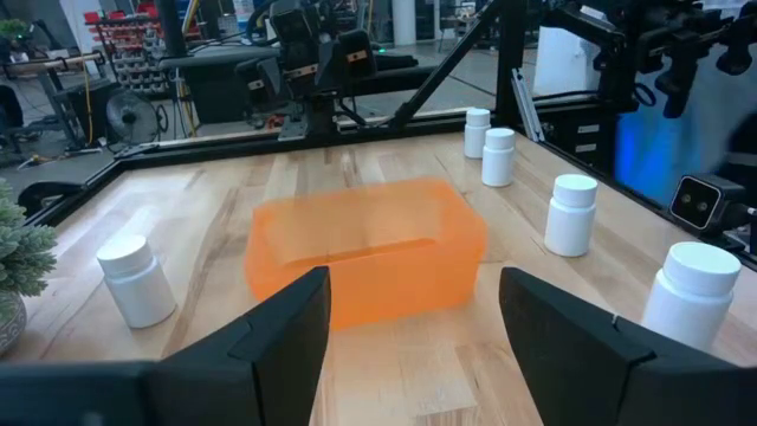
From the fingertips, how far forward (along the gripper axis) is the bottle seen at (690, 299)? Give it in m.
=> 0.120 m
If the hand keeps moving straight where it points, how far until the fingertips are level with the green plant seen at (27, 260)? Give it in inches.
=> 7.0 in
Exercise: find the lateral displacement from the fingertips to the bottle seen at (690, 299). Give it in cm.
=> 19.3 cm right
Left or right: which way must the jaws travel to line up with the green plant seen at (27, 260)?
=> left
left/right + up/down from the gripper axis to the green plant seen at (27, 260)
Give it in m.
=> 0.297 m left; 0.082 m down
